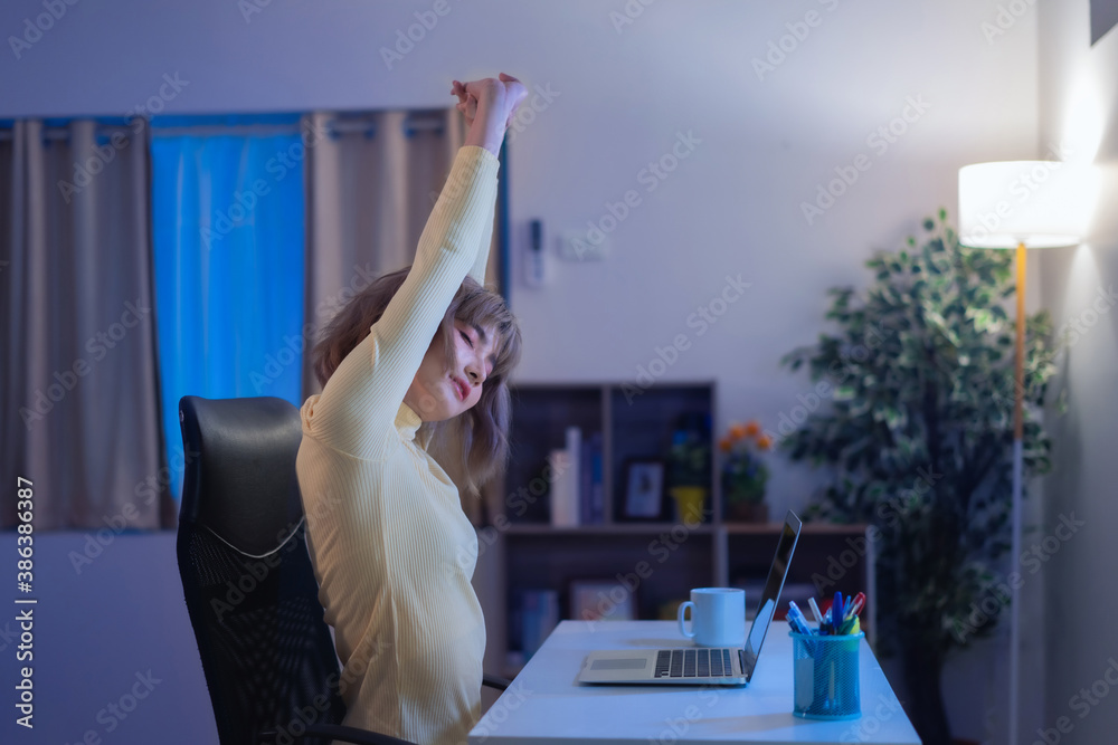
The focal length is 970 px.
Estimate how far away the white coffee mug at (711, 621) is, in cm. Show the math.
Edge pixels: (677, 617), (745, 617)
Real span ~ 12.1 cm
Apparent span = 745 - 677 = 68 px
Distance = focal length * real span / apparent span = 970 * 12.1 / 68 = 172.6 cm
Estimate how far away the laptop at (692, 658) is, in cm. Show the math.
Edge pixels: (576, 679), (800, 520)
Real span ~ 44.0 cm
Apparent span = sqrt((800 - 576)**2 + (679 - 520)**2) = 275 px
Distance = focal length * real span / apparent span = 970 * 44.0 / 275 = 155.2 cm
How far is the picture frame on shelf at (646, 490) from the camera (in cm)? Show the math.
Edge pixels: (645, 460), (642, 520)
Real span ~ 19.6 cm
Apparent span = sqrt((645 - 642)**2 + (520 - 460)**2) = 60 px
Distance = focal length * real span / apparent span = 970 * 19.6 / 60 = 316.9 cm
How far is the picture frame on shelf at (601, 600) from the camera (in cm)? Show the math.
Edge pixels: (570, 600), (633, 600)
Real span ~ 20.6 cm
Apparent span = 633 - 570 = 63 px
Distance = focal length * real span / apparent span = 970 * 20.6 / 63 = 317.2 cm
